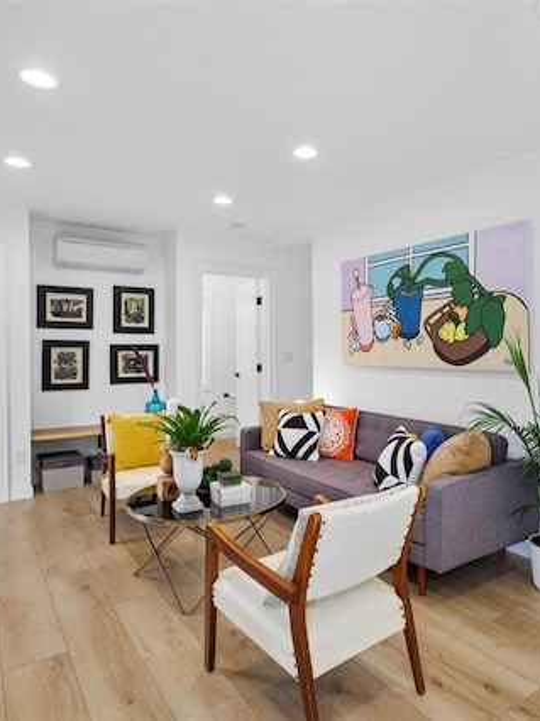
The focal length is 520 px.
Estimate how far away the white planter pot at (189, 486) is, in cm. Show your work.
Edges: (187, 449), (187, 514)
True size ≈ 33.3 cm
Apparent size = 514 − 449 = 65 px
Depth = focal length × true size / apparent size = 520 × 33.3 / 65 = 266.4 cm
